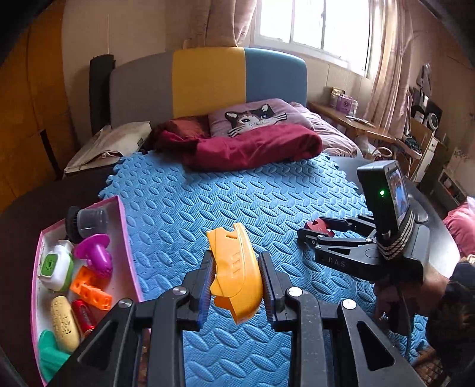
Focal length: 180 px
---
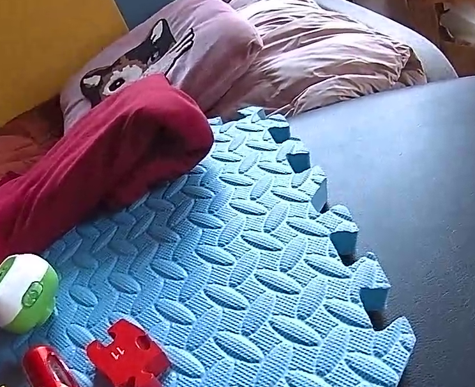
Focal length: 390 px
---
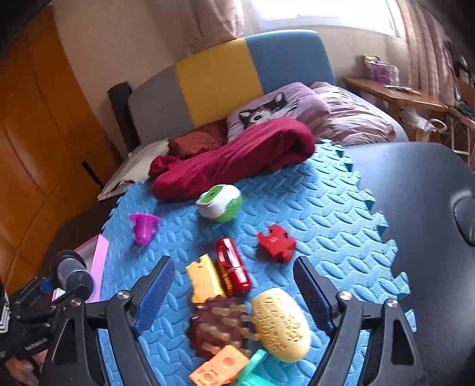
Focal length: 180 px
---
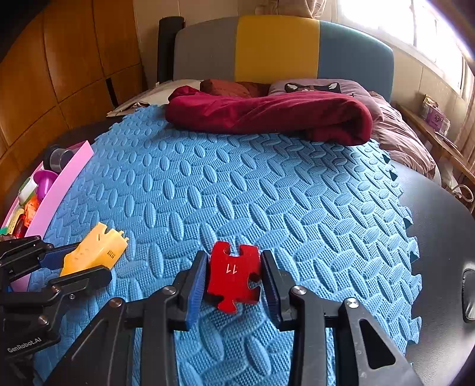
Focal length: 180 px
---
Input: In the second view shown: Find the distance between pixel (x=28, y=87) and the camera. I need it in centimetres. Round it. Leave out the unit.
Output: 79
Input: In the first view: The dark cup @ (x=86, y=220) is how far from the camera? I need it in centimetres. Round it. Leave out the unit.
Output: 20
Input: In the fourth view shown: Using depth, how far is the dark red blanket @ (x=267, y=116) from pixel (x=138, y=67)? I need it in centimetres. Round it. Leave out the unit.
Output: 145
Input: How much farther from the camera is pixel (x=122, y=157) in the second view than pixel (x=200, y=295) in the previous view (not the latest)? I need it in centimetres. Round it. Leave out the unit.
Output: 11
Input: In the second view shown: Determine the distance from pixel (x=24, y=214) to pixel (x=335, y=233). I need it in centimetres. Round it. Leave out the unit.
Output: 24
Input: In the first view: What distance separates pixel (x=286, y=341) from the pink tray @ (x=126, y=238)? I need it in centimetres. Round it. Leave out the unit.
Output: 22
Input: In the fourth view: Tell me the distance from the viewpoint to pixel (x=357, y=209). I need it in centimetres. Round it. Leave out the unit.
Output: 15
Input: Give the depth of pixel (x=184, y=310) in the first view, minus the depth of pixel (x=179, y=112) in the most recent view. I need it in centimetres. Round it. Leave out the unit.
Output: -17
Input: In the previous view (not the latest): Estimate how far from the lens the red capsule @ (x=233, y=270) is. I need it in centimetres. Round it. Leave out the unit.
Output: 18
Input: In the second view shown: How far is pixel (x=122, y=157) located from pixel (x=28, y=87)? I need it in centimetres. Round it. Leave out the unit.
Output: 68
